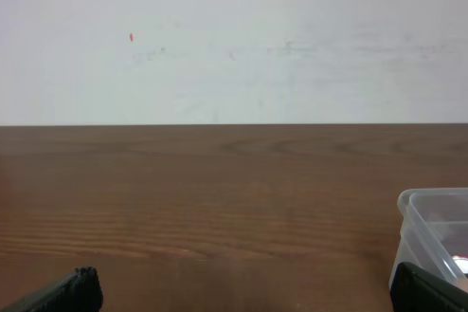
What distance is the container at column 462, row 222 from the robot's fingertips?
Answer:
~25.8 cm
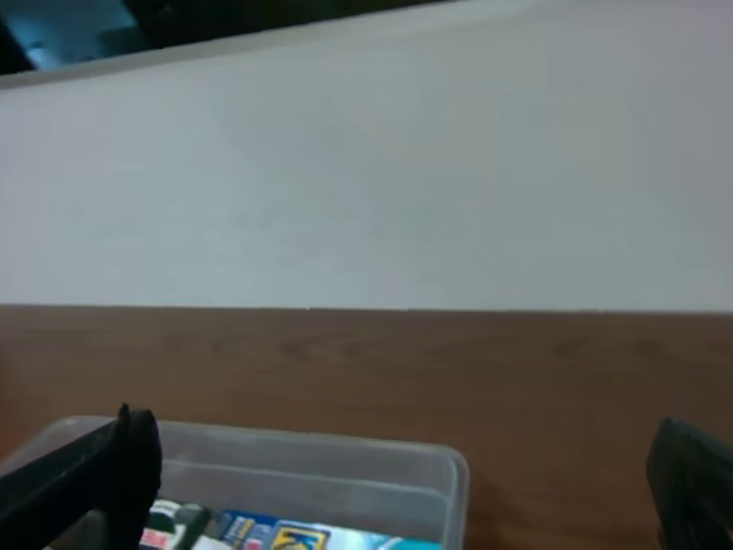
What distance is the container at column 371, row 486 from the robot's fingertips?
Answer:
~24.7 cm
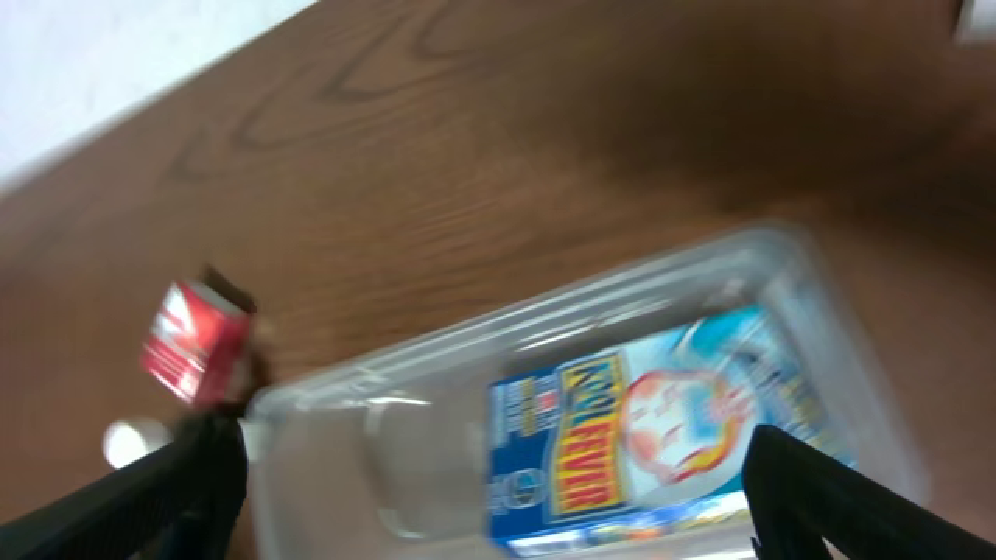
What distance is the container at column 368, row 473 from the robot's fingertips?
Answer:
~32.4 cm
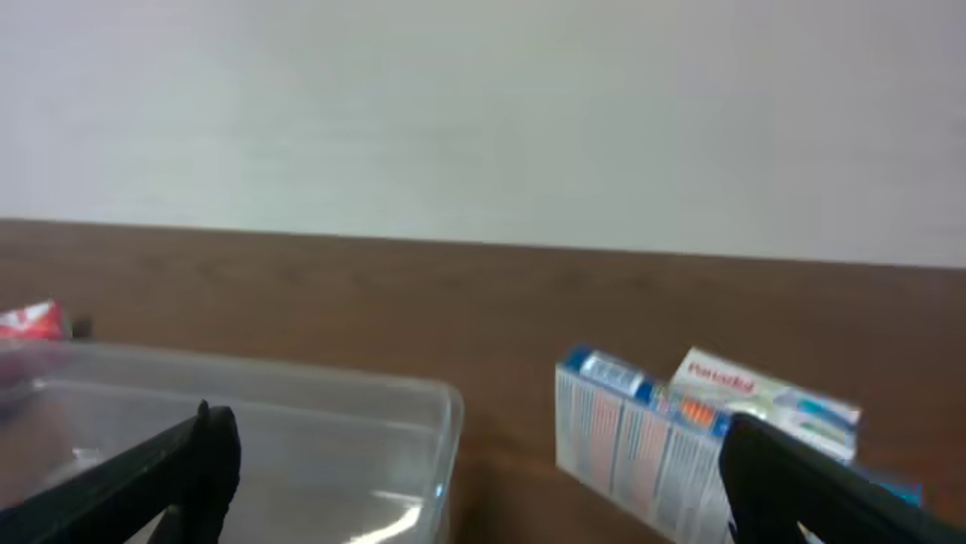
What distance is the container at column 350, row 432 from the robot's fingertips?
Answer:
~24.4 cm
